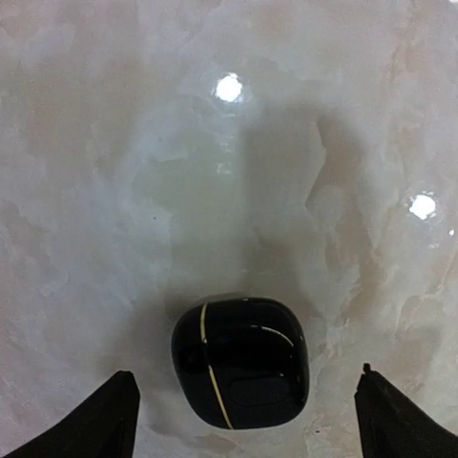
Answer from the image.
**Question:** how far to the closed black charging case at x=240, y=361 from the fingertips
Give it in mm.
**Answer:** 11 mm

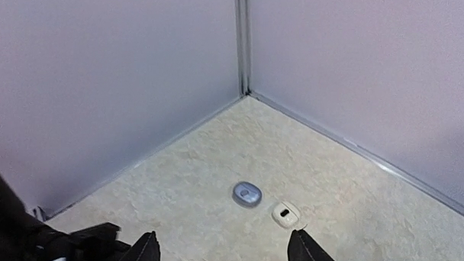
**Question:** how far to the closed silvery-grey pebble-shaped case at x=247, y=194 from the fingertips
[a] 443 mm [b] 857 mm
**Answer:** a

